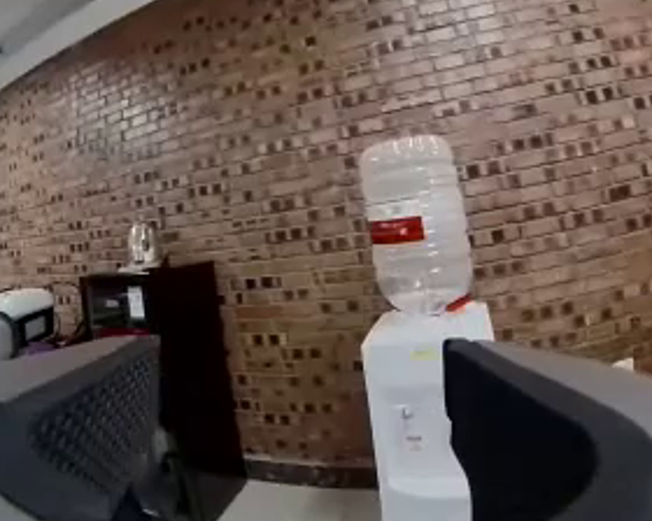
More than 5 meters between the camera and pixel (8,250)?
No.
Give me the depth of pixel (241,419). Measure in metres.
1.59 meters.
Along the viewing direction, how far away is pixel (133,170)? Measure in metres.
1.56 meters.
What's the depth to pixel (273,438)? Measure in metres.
1.56 meters.
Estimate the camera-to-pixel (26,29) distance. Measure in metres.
1.71 meters.
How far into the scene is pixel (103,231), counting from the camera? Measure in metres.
1.66 meters.
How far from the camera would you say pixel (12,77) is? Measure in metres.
1.77 meters.
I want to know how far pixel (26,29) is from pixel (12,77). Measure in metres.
0.41 meters.
